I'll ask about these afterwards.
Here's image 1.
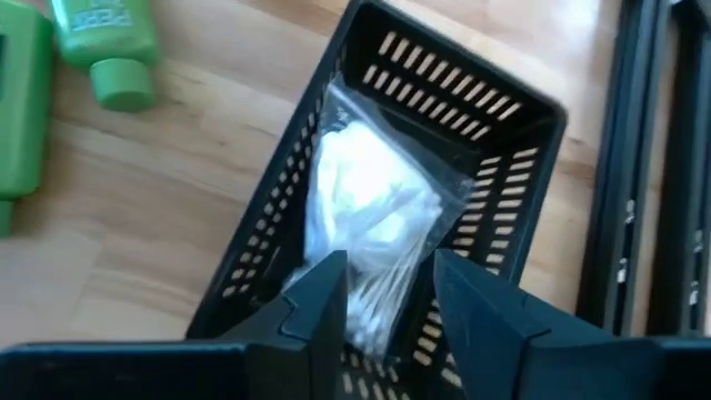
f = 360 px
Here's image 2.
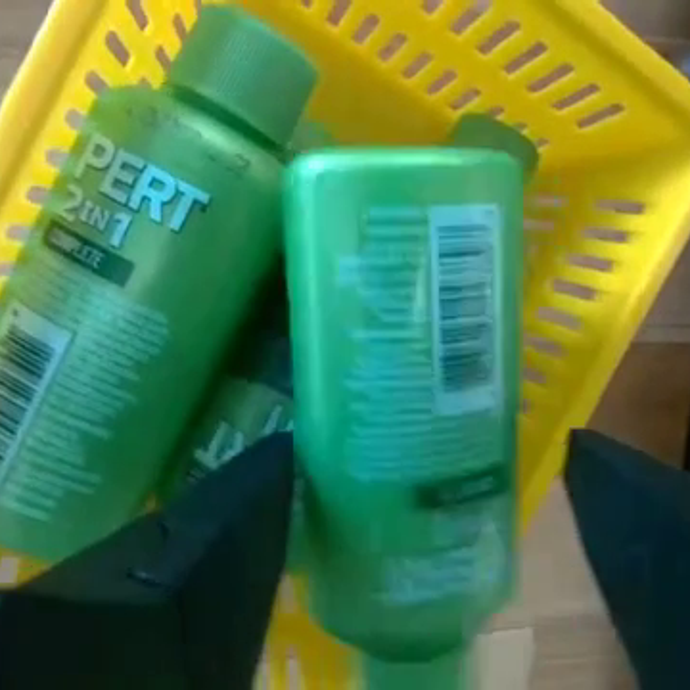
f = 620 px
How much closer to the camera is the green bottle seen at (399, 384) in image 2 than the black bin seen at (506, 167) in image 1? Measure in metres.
0.089 m
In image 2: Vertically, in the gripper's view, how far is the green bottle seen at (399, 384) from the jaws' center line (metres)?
Up: 0.018 m
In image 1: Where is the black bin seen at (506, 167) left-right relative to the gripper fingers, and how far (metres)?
Right: 0.062 m
